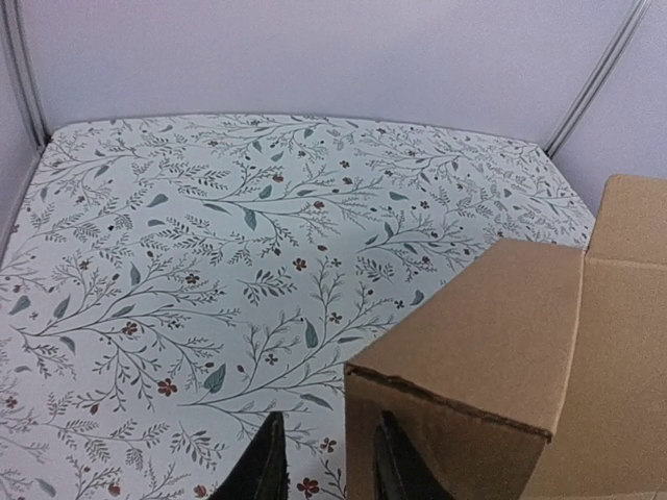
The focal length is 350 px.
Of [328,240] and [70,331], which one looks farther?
[328,240]

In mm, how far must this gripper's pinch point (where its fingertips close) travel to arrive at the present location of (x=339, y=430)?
256

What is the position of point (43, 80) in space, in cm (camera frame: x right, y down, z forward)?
(-47.6, -27.3, 41.3)

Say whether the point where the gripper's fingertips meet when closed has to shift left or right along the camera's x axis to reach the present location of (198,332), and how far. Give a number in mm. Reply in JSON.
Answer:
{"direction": "left", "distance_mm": 137}

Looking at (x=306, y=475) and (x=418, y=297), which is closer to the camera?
(x=306, y=475)

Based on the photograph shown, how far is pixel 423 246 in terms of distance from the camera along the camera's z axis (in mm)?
489

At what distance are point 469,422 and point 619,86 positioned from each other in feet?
3.141

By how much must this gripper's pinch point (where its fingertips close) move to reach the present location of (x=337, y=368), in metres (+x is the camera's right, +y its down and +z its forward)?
(0.007, 0.076, 0.263)

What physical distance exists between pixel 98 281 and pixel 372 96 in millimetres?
551

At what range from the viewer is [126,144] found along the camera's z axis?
19.19 inches

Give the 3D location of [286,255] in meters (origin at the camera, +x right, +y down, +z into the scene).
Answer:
(-0.054, 0.013, 0.428)

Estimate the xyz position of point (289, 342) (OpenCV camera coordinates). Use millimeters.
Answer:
(-43, 102, 361)

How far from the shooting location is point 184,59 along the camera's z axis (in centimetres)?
48.4

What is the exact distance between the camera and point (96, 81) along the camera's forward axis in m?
0.456

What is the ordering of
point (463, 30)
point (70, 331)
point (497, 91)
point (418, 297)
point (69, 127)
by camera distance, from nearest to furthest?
point (70, 331) → point (418, 297) → point (69, 127) → point (463, 30) → point (497, 91)

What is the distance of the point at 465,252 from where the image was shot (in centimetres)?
50.1

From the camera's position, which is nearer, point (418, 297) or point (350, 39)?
point (418, 297)

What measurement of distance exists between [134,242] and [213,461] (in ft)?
0.877

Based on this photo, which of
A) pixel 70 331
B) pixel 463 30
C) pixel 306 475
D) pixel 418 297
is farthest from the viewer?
pixel 463 30

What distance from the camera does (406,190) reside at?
55.8 centimetres

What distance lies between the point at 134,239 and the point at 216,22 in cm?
34.3

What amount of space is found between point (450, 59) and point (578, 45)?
354mm

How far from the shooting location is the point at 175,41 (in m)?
0.453

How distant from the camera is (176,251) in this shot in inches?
15.59

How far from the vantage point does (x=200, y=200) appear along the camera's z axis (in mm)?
450

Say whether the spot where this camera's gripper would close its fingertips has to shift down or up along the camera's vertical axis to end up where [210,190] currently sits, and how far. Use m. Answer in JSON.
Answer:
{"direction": "up", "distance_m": 0.128}

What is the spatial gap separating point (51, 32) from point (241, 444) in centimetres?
62.0
